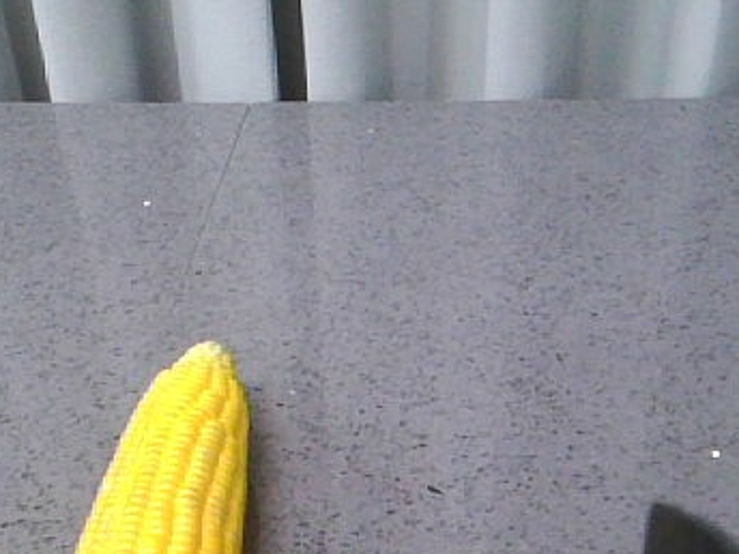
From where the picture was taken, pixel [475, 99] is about 27.7 inches away.
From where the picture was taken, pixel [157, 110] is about 27.1 inches away.
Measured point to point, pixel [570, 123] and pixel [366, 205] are 6.2 inches apart.
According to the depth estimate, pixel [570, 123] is 25.8 inches from the camera.
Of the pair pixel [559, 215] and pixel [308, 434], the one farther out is pixel [559, 215].
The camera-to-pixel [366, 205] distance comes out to 22.6 inches.
